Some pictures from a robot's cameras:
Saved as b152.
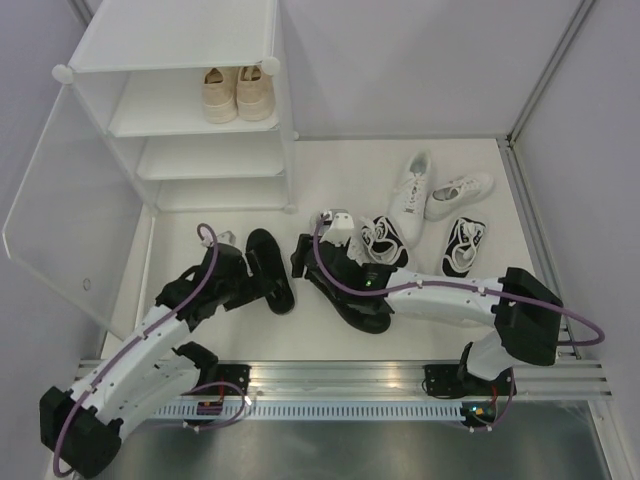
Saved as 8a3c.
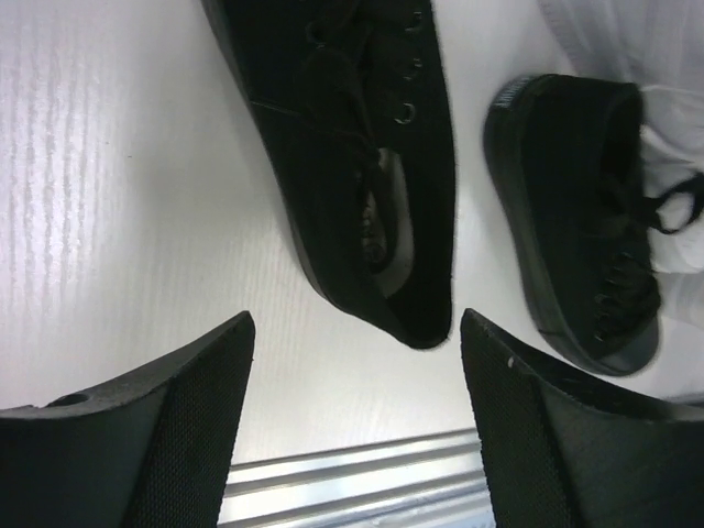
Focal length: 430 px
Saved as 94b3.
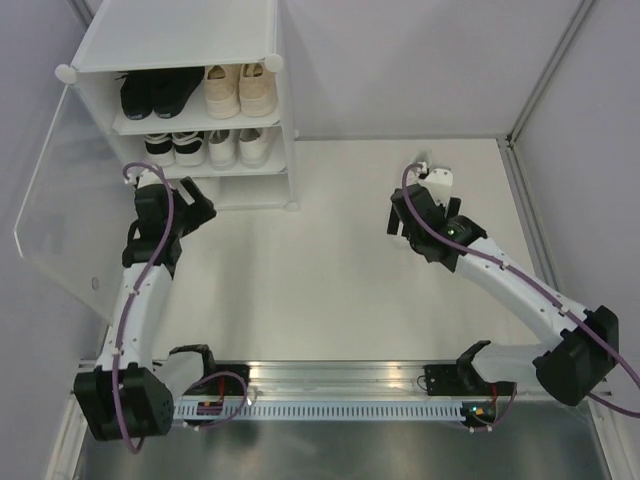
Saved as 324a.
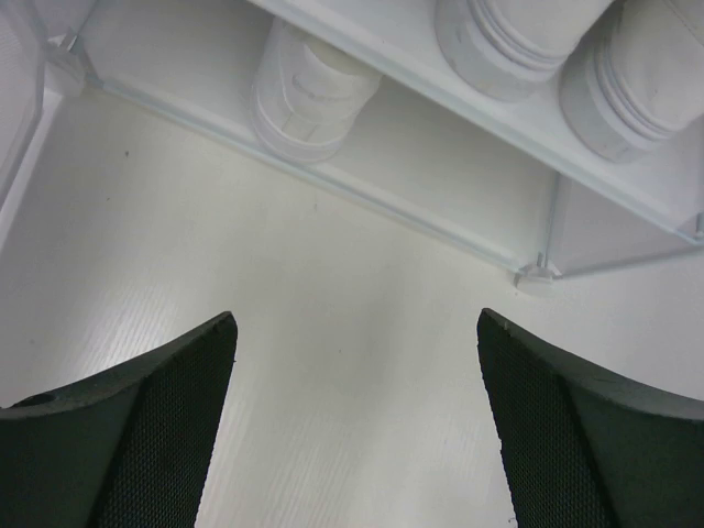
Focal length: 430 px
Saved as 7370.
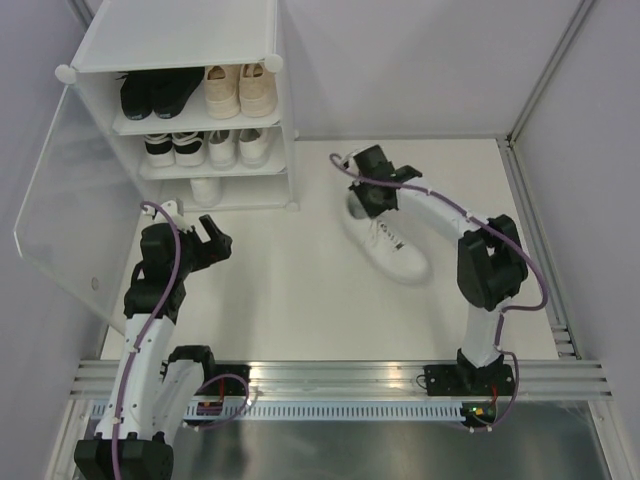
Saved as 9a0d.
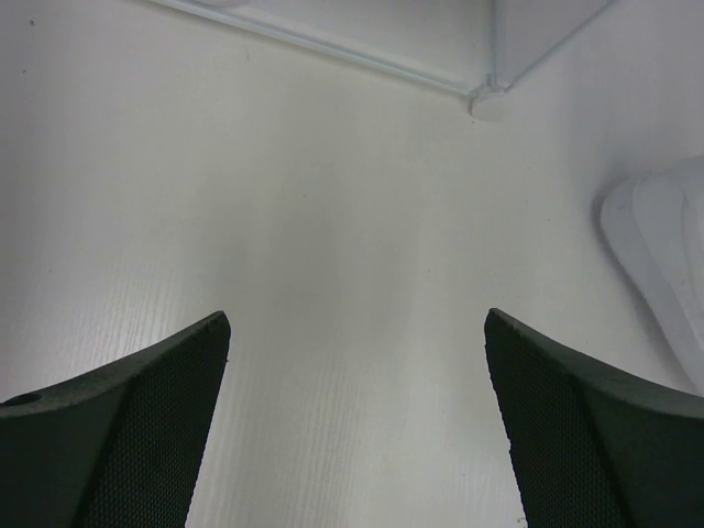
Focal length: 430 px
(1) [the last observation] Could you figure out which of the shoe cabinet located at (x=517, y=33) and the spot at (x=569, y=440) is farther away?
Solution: The shoe cabinet located at (x=517, y=33)
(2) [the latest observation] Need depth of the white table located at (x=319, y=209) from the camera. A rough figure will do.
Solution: 331 millimetres
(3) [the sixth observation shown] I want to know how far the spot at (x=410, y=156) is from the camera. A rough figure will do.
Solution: 363 millimetres
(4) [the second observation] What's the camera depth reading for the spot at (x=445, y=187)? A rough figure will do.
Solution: 188 millimetres
